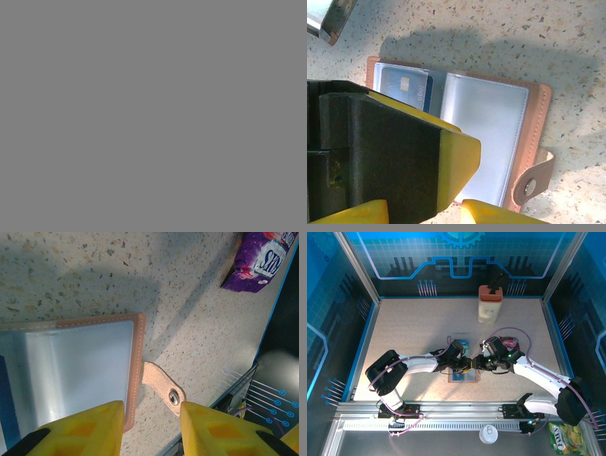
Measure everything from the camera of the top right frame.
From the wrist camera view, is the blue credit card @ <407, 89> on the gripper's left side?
Yes.

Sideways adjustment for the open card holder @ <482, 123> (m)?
It's 0.043 meters to the right.

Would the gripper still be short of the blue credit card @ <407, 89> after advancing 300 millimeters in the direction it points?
No.

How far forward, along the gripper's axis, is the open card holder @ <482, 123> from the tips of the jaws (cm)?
Approx. 8.9 centimeters.

